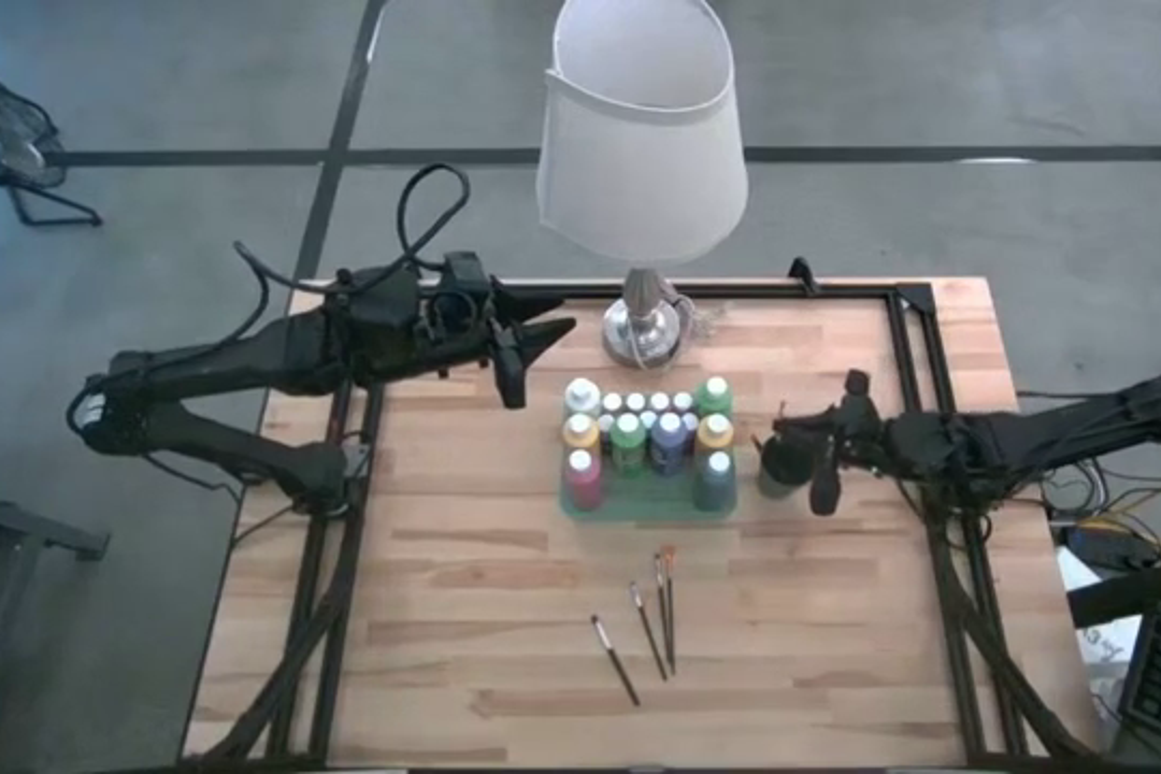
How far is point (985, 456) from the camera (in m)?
0.776
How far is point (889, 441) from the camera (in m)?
0.816
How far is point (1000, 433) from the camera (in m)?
0.781
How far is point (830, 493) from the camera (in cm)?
80.2
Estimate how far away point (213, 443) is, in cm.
78.7
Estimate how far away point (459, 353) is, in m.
0.661
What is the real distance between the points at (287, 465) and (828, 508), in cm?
68.0
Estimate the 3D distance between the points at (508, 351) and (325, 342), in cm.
17.0
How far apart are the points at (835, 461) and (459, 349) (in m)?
0.474
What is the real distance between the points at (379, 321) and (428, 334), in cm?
8.5
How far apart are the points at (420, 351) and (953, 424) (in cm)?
55.6
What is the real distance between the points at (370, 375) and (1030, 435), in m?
0.713
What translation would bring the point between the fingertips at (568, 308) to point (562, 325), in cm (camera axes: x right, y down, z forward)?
-0.5, 2.0, -2.3
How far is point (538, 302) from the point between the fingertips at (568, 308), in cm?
3.3
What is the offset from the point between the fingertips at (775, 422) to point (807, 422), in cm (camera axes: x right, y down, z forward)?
3.6, -0.1, -2.5
